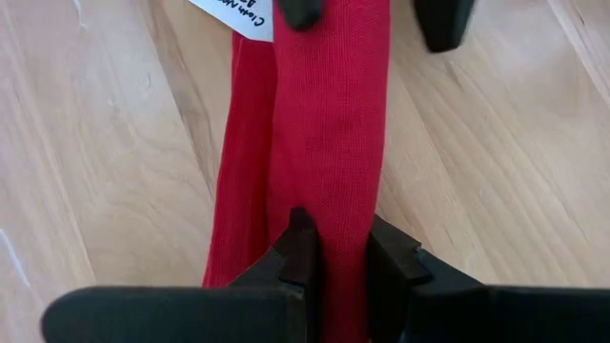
When you look at this photo, can you tell me which of the two, the point at (350, 178) or the small white tag at (233, 15), is positioned farther away from the camera that took it?

the small white tag at (233, 15)

Which lies at the greater depth: the point at (301, 73) or the point at (201, 50)?

the point at (201, 50)

Please tell me the depth of the point at (537, 198) as seen from the camera. Round it. Write numbers in words.

fourteen centimetres

In this picture, how far from the camera is the point at (199, 146)? Round it. Write numbers in words.

thirteen centimetres

How far away does the point at (30, 210) sit from the point where this was shot? Round it. Write numbers in words.

eleven centimetres

Range to the point at (10, 134)? Round it. Write numbers in words.

eleven centimetres

Give the 3D distance separating the point at (301, 73) and the point at (199, 146). Round it. Write numbers in words.

six centimetres

